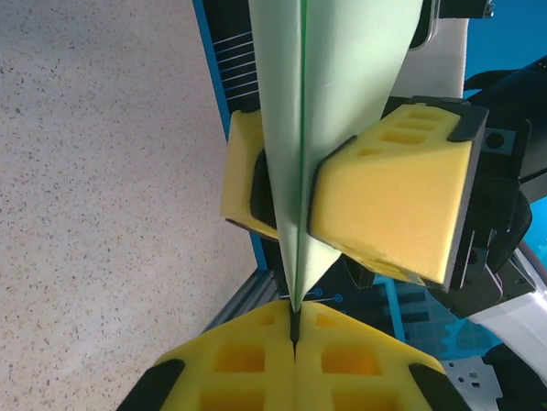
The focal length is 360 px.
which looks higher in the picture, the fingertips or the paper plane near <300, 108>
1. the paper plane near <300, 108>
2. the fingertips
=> 1
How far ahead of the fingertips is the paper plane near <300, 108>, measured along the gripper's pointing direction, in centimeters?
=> 0.7 cm
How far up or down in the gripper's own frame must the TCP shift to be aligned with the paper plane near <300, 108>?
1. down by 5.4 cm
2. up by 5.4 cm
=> 2
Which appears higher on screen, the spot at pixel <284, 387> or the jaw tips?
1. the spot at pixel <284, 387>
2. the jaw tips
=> 2
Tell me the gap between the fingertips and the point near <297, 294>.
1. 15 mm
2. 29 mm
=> 1
